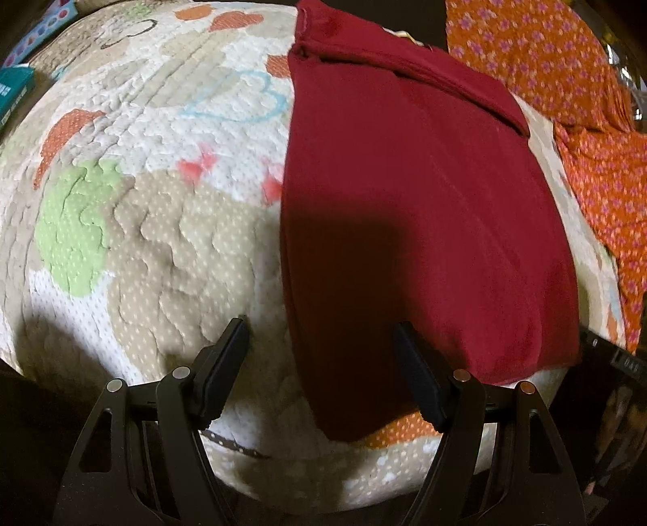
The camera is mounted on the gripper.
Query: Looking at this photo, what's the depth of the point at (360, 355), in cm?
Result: 12.0 cm
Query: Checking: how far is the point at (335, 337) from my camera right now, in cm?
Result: 12.0 cm
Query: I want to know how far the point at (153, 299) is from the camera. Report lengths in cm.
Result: 10.7 cm
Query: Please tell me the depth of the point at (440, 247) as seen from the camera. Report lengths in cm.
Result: 15.3 cm
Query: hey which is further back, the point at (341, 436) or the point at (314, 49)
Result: the point at (314, 49)
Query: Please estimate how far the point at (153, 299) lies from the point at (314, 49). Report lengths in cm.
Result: 28.3 cm
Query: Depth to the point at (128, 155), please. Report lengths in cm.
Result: 13.2 cm
